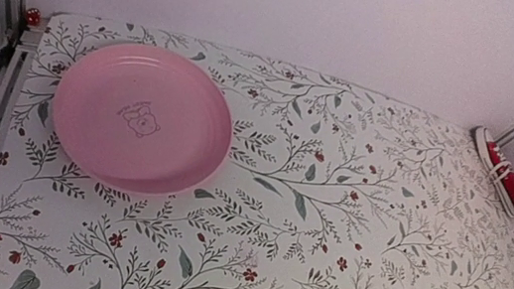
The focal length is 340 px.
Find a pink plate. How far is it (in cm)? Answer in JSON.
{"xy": [143, 119], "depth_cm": 36.8}
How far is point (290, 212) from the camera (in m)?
0.389
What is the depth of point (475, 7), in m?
0.421
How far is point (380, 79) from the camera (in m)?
0.580
